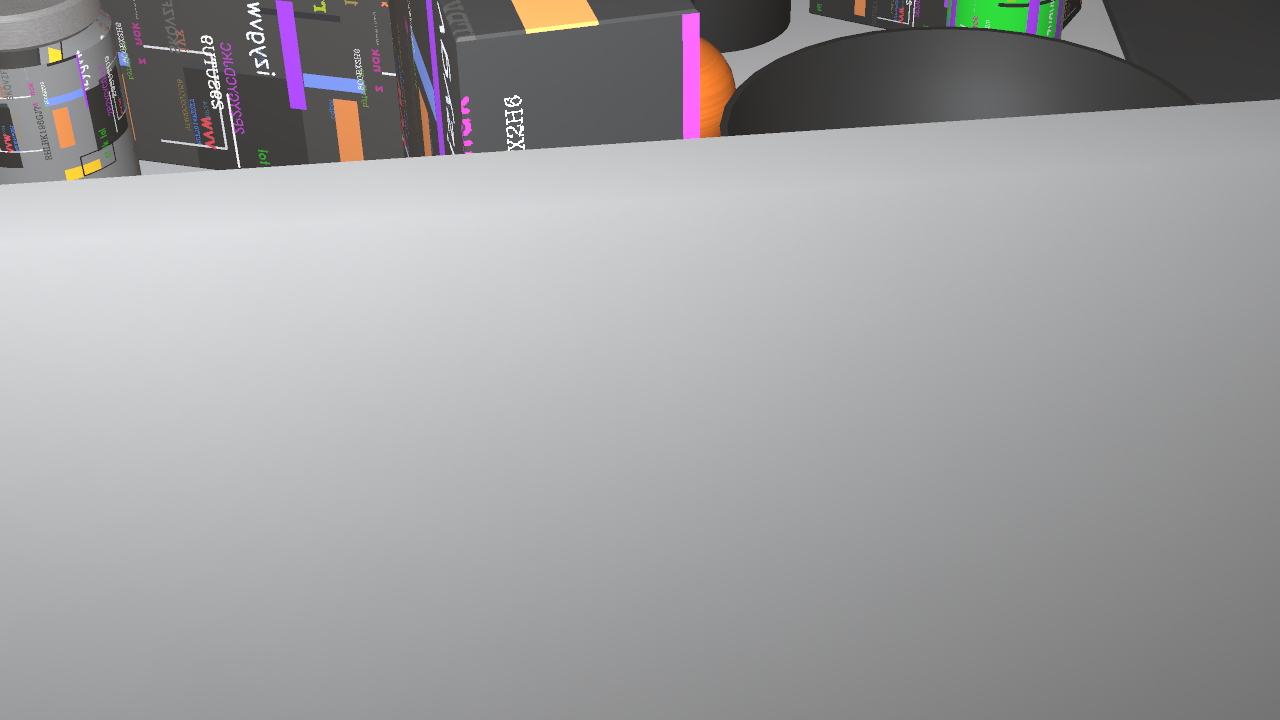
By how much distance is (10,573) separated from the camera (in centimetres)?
33.4

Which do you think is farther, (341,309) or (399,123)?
(399,123)

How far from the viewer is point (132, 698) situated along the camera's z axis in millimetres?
354

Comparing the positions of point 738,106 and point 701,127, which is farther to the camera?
point 701,127

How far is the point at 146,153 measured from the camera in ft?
2.745

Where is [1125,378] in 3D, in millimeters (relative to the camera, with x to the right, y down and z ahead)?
(89, 3, 336)

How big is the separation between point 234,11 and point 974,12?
32.8cm

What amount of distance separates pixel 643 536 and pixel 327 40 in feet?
1.579

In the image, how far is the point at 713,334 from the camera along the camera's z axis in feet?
1.051

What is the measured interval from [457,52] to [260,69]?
373 mm

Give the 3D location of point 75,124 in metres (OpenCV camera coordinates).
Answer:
(-0.226, -0.094, 0.731)

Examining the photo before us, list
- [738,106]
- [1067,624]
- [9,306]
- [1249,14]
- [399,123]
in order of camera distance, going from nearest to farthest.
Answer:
1. [9,306]
2. [1067,624]
3. [738,106]
4. [399,123]
5. [1249,14]

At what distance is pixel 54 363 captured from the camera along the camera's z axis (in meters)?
0.309

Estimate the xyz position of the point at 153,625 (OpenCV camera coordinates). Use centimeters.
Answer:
(-9.2, 5.0, 34.4)

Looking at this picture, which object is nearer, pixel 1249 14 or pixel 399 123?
pixel 399 123

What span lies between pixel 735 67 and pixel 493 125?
0.469m

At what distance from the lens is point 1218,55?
0.888 metres

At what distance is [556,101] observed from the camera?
0.457 m

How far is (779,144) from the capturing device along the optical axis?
0.318 meters

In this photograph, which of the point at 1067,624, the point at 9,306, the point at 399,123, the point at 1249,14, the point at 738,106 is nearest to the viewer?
the point at 9,306

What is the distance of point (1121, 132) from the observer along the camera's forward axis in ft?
1.049

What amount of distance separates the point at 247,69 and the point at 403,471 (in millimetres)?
504

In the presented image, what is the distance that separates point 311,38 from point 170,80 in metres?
0.077
